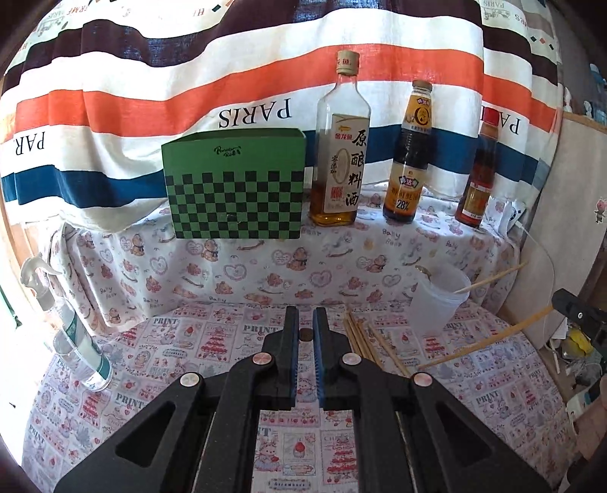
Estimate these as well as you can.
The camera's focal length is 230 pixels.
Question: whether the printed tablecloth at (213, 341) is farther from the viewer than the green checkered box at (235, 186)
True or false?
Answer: True.

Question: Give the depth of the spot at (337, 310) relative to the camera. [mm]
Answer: 399 millimetres.

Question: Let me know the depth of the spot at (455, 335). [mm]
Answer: 342 millimetres.

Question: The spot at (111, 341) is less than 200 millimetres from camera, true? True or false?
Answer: False.

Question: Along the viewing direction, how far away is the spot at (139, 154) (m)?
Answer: 0.272 metres.

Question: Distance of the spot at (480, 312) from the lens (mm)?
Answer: 391 millimetres.

